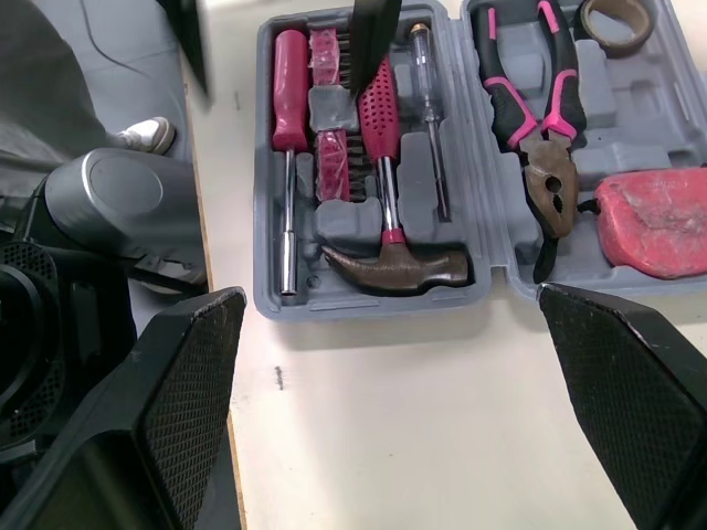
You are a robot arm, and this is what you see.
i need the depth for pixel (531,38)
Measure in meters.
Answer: about 0.263 meters
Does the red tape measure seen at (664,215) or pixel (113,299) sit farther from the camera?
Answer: pixel (113,299)
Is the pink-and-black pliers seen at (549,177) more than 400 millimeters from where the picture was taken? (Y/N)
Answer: N
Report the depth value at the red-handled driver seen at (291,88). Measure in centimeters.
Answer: about 25.9 centimeters
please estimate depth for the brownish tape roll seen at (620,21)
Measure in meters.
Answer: about 0.260 meters
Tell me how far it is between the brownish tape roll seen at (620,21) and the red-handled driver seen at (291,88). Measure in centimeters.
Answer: about 20.5 centimeters
